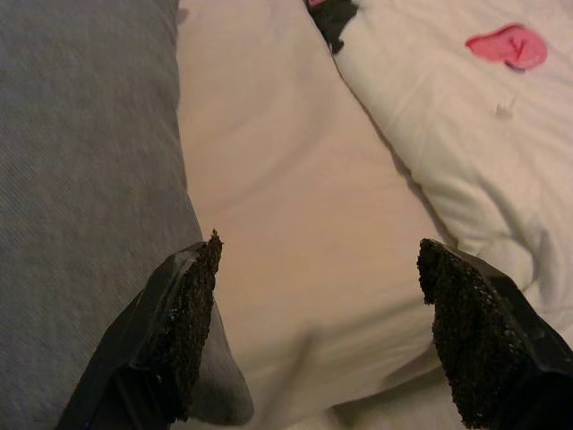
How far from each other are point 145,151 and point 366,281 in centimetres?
15.7

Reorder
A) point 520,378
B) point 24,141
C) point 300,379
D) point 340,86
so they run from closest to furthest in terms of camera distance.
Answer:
point 520,378 → point 24,141 → point 300,379 → point 340,86

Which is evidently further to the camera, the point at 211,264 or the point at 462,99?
the point at 462,99

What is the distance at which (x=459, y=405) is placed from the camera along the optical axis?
0.086 metres

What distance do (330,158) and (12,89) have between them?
0.675 feet

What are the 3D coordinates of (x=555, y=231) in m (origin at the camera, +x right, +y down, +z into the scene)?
(0.178, 0.013, 0.239)

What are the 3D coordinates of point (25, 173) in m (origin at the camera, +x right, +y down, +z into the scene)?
(-0.098, -0.014, 0.134)

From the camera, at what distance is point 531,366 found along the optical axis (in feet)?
0.213

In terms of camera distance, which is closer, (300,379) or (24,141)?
(24,141)

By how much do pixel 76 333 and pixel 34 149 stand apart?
3.01 inches

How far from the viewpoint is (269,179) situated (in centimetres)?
27.0

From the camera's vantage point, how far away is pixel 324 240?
24.8cm

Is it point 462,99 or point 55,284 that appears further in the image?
point 462,99

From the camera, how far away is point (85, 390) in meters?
0.063

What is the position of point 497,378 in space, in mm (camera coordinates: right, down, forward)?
(42, 34, 73)

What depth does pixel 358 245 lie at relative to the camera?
25.1 centimetres

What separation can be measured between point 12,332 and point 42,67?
12.2 cm

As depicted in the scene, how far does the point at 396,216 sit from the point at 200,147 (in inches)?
6.17

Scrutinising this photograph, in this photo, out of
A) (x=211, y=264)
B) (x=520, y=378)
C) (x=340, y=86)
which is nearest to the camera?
(x=520, y=378)

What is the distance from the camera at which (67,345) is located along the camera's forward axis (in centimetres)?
11.1

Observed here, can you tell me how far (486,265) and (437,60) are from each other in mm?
296

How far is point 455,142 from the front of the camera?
0.275 meters

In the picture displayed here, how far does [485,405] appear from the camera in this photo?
7.7 cm
